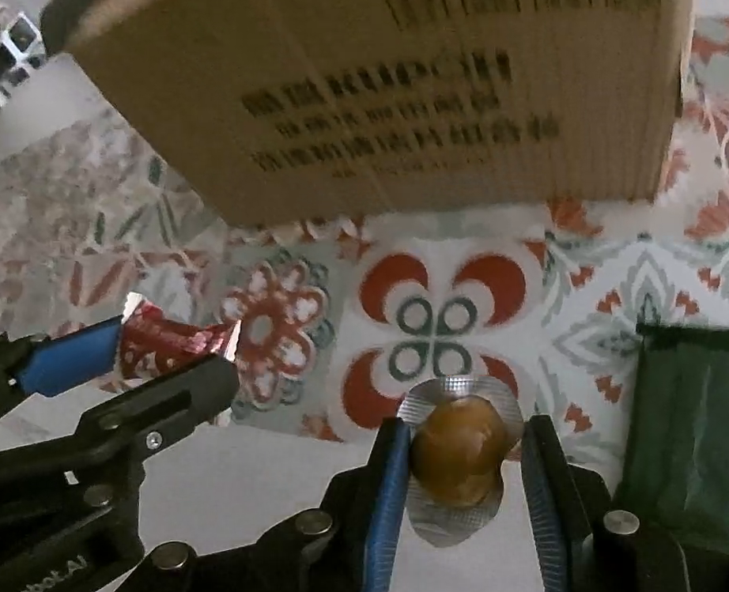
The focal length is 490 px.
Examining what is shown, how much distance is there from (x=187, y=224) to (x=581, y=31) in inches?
10.28

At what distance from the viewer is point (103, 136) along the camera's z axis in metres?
0.441

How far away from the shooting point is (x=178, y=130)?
0.648ft

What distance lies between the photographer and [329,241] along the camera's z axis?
25.1cm

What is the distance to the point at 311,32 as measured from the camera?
0.143 meters

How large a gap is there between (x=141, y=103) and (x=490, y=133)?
0.484ft

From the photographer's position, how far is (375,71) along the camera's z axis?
0.508 ft

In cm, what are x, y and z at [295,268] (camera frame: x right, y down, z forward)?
(-3.6, -1.4, 25.3)

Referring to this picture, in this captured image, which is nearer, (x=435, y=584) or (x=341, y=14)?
(x=341, y=14)

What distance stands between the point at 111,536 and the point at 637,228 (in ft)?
0.716

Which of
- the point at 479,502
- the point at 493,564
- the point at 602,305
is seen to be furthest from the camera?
the point at 602,305

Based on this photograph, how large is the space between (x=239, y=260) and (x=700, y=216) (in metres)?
0.240

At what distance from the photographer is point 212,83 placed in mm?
169

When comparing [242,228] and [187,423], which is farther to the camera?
[242,228]

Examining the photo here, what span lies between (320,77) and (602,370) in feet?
0.503

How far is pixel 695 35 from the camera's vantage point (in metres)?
0.224

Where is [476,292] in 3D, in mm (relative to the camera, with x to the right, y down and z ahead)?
(48, -1, 208)

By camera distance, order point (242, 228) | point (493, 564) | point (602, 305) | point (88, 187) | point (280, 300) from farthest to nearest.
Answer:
point (88, 187) → point (242, 228) → point (280, 300) → point (602, 305) → point (493, 564)

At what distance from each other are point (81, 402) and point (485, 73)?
0.304 m

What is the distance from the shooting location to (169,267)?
0.972ft

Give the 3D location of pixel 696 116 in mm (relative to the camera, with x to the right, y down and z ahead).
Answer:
(170, -98, 201)

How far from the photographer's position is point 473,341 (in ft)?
0.651

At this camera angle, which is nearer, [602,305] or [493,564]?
[493,564]
